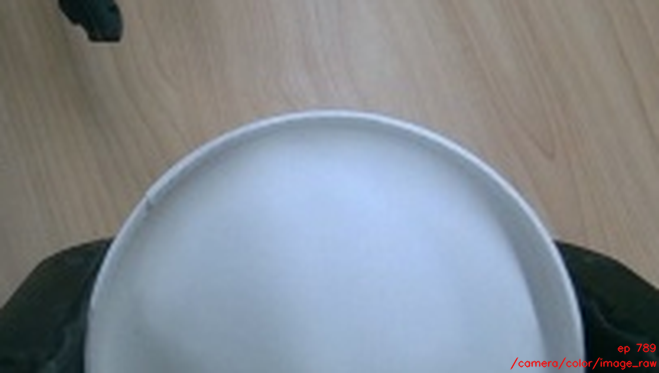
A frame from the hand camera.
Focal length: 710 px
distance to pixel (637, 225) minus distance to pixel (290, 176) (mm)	251
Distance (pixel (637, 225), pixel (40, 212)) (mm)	271
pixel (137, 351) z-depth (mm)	77
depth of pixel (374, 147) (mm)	82
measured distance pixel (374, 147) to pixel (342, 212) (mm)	8
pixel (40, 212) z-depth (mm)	311
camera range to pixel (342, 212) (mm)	81
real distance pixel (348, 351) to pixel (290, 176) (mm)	21
